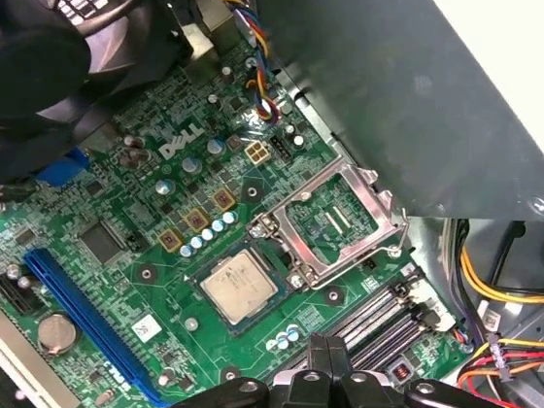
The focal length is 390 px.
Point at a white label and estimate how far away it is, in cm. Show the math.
Position in the image: (148, 326)
Edges: (137, 335), (155, 321)
Size in pixels = sqrt((155 - 137)^2 + (335 - 321)^2) = 23 px
Physical size ≈ 1.3 cm
Distance from the camera = focal length * physical size / size in pixels = 390 * 1.3 / 23 = 22.0 cm
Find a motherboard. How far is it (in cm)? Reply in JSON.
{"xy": [215, 237], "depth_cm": 21.6}
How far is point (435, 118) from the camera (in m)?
0.11
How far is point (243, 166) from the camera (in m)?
0.22
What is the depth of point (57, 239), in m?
0.21
